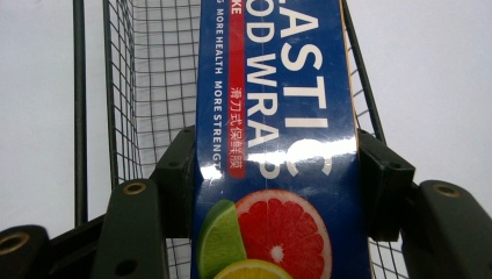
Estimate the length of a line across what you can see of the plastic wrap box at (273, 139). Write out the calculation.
Actual span: about 5.5 cm
Edge pixels: (196, 139), (357, 139)
Span in the image = 357 - 196 = 161 px
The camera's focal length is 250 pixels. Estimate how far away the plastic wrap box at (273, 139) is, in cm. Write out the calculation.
Depth = focal length * actual span / span in the image = 250 * 5.5 / 161 = 8.5 cm
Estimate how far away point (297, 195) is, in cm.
8.0
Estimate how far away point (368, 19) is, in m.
0.260
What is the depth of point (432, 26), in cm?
26.6
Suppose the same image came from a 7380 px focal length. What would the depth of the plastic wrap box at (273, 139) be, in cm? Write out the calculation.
Depth = focal length * actual span / span in the image = 7380 * 5.5 / 161 = 252.1 cm
